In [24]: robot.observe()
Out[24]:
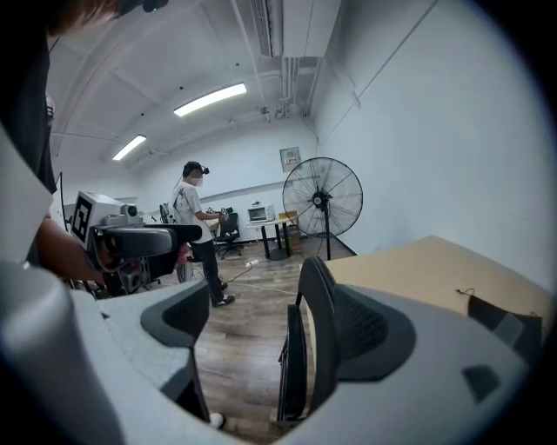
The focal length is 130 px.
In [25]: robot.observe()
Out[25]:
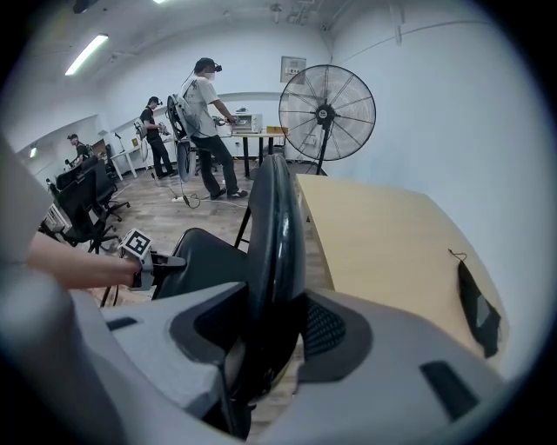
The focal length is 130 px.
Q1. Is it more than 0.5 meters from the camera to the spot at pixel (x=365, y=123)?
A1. yes

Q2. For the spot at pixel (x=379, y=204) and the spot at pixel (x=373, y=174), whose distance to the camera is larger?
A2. Farther: the spot at pixel (x=373, y=174)

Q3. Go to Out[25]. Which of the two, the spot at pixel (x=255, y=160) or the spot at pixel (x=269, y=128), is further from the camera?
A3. The spot at pixel (x=255, y=160) is further away.

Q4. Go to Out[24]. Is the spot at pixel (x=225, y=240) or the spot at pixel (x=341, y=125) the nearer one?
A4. Closer: the spot at pixel (x=341, y=125)

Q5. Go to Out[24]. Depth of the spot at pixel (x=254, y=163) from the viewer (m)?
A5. 3.13 meters from the camera.

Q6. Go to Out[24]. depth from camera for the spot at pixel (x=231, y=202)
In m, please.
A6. Somewhere near 3.44 meters.

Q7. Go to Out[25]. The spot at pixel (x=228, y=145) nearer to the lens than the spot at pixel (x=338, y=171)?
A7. no

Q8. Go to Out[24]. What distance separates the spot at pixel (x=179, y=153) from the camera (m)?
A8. 3.16 meters.

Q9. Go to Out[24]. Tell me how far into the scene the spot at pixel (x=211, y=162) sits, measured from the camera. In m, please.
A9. Estimated at 3.17 meters.

